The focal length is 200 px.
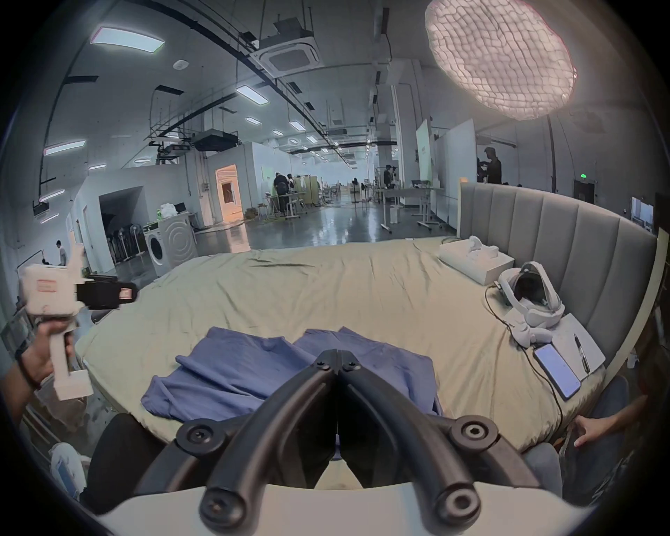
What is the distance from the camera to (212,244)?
4137 mm

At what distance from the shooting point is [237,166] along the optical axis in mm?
6258

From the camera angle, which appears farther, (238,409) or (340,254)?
(340,254)

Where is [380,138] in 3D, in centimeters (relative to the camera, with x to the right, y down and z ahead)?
(167.7, -479.5, 620.1)

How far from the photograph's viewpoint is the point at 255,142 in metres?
6.423

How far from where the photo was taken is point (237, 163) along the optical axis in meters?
6.209

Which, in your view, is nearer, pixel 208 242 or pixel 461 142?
pixel 461 142

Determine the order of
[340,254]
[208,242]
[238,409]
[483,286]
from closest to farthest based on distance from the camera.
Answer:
1. [238,409]
2. [483,286]
3. [340,254]
4. [208,242]

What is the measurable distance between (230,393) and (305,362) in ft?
0.573

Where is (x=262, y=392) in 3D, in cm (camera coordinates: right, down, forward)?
(-14.1, 24.1, 32.1)

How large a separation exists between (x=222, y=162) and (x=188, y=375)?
327.99 inches

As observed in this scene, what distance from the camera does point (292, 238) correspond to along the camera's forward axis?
3696 millimetres

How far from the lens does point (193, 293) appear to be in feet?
2.421

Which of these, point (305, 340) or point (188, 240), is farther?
point (188, 240)

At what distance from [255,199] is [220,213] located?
162.8 cm

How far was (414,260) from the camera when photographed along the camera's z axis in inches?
33.34

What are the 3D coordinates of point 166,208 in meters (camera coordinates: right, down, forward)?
(-2.401, -0.852, 2.088)

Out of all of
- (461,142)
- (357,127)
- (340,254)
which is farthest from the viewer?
(357,127)

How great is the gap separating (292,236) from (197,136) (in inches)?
213.85

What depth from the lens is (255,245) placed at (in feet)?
11.560

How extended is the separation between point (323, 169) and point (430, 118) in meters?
4.167

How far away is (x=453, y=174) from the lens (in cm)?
278.1

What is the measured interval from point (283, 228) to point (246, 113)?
5280 millimetres
